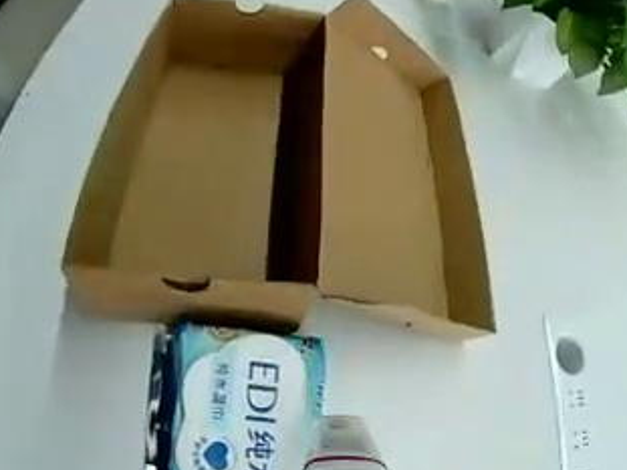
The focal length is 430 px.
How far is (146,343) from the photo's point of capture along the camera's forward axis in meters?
0.29

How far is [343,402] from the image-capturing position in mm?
298

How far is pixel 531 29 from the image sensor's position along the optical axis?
0.50m

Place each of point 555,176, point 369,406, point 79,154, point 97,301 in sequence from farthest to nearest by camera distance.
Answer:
point 555,176
point 79,154
point 369,406
point 97,301

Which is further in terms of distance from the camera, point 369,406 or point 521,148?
point 521,148

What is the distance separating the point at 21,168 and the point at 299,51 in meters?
0.30

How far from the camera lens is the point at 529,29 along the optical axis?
1.645 ft

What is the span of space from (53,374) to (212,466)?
0.503 feet

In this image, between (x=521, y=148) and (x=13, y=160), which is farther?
(x=521, y=148)

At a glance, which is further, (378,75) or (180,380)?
(378,75)

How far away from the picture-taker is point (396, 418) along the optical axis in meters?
0.30

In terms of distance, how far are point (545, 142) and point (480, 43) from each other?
0.21 meters

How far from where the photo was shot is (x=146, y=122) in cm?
36.7

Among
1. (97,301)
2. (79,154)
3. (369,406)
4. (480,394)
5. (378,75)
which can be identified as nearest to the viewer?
(97,301)

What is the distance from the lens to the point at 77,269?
21.5 cm

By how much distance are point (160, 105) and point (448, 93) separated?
302mm

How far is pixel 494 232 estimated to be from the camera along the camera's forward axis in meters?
0.41

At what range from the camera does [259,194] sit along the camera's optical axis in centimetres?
36.6

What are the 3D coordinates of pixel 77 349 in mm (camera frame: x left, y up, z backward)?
(177, -79, -273)

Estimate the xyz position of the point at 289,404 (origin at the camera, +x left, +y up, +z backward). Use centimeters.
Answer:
(1.5, -9.7, -23.0)

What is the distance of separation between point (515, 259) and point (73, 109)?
1.575ft

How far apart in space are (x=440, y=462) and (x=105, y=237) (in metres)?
0.31

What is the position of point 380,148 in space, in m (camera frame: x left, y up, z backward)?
(-0.055, 0.074, -0.352)
